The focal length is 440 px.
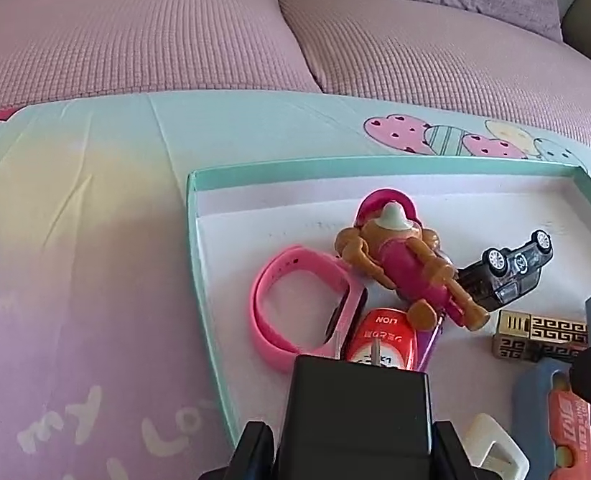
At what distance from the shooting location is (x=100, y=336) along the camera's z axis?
18.1cm

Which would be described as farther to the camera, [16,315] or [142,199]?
[142,199]

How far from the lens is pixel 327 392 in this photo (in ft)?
0.342

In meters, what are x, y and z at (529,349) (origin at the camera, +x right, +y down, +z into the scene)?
(0.109, 0.049, 0.181)

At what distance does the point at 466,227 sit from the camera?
0.844 ft

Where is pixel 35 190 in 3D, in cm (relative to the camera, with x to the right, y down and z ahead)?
(-15.7, -3.6, 23.4)

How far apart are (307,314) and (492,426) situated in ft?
0.313

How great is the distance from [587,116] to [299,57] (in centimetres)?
39.0

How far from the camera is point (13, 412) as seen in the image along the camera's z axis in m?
0.150

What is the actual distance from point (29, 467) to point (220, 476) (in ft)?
0.367

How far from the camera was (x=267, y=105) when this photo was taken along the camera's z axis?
0.329 m

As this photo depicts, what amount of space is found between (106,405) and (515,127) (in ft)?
1.351

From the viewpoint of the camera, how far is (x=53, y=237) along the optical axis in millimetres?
213

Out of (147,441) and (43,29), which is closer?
(147,441)

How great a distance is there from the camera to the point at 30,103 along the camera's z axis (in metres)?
0.330

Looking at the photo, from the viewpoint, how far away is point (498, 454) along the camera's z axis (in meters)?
0.136

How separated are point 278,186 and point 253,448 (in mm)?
162

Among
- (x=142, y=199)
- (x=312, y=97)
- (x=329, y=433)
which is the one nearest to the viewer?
(x=329, y=433)

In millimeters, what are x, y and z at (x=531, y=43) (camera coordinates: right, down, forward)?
(407, -380, 665)

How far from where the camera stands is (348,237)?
0.203 metres

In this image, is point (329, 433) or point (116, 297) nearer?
point (329, 433)

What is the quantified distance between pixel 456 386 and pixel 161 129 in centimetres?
24.1

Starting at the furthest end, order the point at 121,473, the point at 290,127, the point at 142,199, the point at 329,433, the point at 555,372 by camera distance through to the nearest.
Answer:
the point at 290,127 → the point at 142,199 → the point at 555,372 → the point at 121,473 → the point at 329,433
